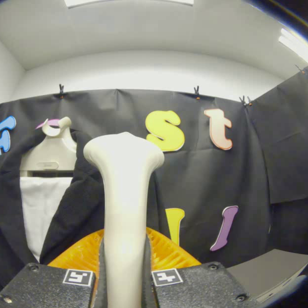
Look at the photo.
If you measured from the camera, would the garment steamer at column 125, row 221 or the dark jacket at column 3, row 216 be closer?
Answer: the garment steamer
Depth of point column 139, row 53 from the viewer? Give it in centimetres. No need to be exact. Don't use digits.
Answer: one hundred twenty-nine centimetres
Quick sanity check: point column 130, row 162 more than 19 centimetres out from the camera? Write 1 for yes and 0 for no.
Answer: 0
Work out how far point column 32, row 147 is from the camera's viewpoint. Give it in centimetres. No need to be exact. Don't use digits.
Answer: twenty-seven centimetres
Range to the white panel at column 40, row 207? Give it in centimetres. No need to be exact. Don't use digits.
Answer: twenty-one centimetres
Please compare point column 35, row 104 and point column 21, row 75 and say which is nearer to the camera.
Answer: point column 35, row 104
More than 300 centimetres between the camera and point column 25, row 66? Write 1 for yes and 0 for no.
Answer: 0
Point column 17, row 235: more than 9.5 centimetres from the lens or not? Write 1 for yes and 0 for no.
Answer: 1
